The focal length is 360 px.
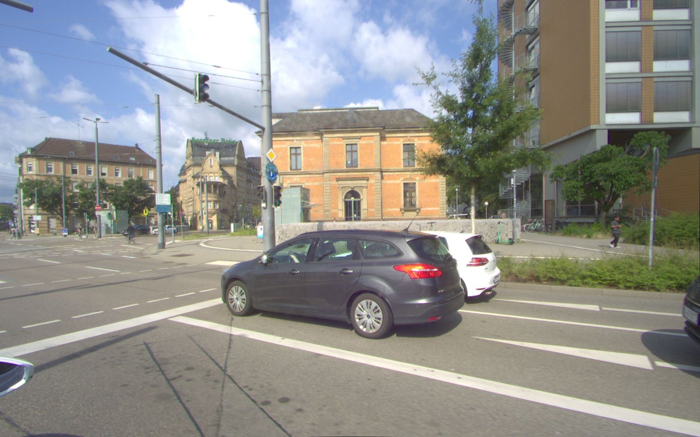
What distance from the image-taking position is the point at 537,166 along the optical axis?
29.5 ft

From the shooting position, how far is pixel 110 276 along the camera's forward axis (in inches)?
470

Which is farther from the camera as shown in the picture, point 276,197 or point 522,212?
point 522,212

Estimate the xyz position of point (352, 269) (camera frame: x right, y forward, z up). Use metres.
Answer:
(0.03, 5.14, -0.62)

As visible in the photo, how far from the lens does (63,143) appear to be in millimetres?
77807

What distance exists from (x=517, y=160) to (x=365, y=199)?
29.1m

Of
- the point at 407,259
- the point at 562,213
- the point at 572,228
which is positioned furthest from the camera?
the point at 562,213

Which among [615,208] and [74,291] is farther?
[615,208]

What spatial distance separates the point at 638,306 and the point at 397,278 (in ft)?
17.7

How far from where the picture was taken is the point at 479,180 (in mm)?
10608

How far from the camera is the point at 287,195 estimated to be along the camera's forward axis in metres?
30.2

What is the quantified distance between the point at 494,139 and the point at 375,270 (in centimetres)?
645

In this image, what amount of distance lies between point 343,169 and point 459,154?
94.5 feet

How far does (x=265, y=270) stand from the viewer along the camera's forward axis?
5941 mm

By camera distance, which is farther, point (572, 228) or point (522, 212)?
point (522, 212)

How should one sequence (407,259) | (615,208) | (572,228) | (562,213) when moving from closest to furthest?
(407,259)
(572,228)
(615,208)
(562,213)

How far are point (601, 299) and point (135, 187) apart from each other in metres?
84.7

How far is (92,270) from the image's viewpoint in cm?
1365

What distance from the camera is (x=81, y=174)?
3050 inches

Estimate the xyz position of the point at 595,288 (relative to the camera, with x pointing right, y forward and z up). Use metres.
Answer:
(5.60, 8.18, -1.40)

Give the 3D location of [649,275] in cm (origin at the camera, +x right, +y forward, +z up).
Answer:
(650, 778, -106)

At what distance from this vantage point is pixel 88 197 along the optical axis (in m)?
71.1

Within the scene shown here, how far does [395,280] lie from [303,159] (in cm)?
3577
